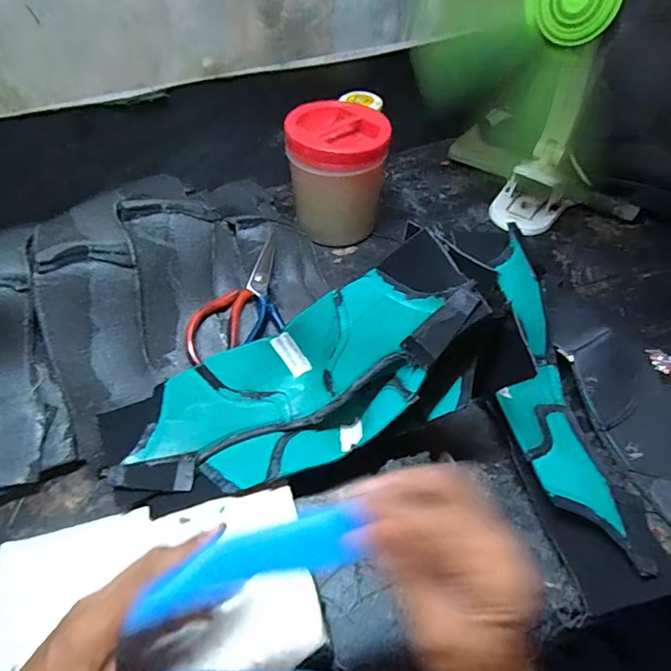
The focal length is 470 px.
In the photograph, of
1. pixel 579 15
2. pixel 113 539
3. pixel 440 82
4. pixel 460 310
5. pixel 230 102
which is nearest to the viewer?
pixel 460 310

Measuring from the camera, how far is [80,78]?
54.4 centimetres

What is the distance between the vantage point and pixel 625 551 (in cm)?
36.6

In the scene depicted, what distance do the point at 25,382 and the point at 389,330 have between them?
1.066 ft

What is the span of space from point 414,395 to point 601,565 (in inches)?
7.76

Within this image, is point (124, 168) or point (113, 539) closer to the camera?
point (113, 539)

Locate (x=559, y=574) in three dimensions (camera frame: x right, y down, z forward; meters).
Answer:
(0.176, 0.188, 0.370)

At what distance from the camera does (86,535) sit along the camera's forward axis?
1.202ft

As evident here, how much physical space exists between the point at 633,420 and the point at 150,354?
0.46 m

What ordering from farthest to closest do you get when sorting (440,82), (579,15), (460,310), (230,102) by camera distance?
(230,102)
(440,82)
(579,15)
(460,310)

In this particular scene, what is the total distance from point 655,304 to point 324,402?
1.395ft

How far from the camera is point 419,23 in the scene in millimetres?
663

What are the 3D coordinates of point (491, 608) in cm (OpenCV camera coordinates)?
(6.9, 12.1, 20.9)

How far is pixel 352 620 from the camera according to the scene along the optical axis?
1.147 feet

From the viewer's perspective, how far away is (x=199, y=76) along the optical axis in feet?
1.94

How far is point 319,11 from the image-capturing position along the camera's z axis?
1.973 ft

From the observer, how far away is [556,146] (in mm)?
598

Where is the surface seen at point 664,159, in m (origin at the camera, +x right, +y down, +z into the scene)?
(0.439, -0.235, 0.628)

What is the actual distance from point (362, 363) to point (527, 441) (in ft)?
0.52

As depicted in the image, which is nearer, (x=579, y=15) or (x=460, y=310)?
(x=460, y=310)

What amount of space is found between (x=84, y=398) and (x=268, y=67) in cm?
47.9

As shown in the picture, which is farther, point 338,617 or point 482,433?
point 482,433

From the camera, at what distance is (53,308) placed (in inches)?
15.72
